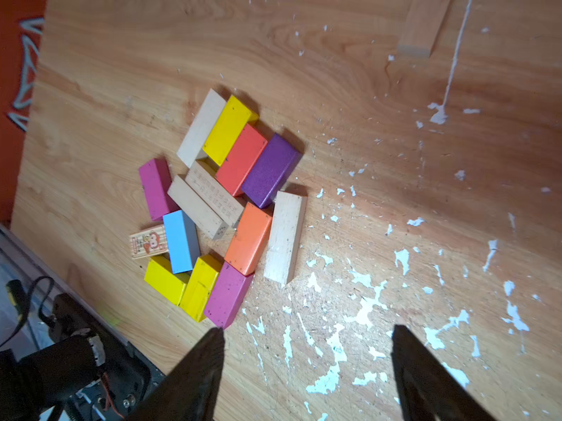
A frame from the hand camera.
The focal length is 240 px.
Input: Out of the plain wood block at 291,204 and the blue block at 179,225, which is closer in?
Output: the plain wood block
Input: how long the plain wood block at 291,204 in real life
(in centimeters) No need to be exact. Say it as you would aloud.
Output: seven centimetres
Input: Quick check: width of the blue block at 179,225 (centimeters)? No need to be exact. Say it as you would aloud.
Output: three centimetres
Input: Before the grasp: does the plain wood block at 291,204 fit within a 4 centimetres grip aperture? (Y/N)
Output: Y
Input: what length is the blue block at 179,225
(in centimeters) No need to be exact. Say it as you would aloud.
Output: six centimetres
